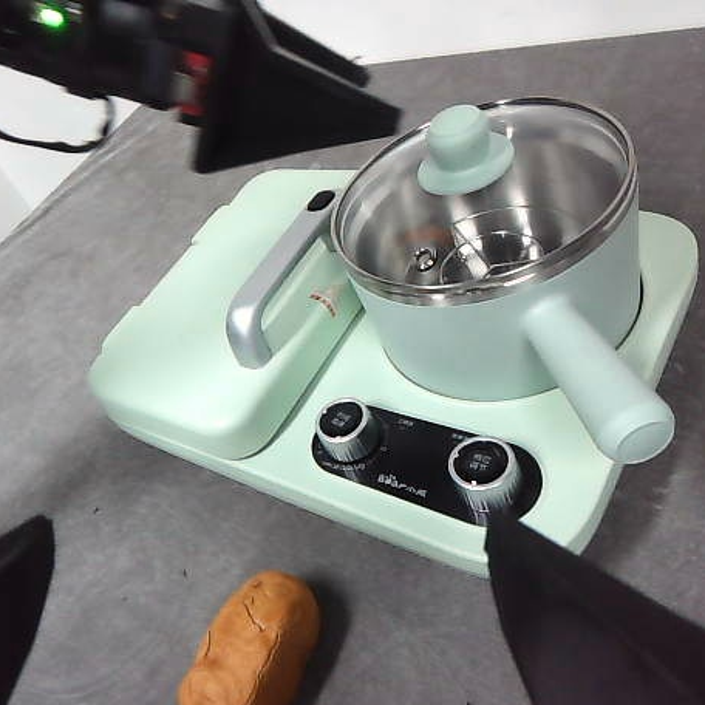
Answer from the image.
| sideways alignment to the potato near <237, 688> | left 0.017 m |
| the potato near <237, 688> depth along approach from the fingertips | 0.167 m |
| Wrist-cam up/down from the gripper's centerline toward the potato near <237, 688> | down |
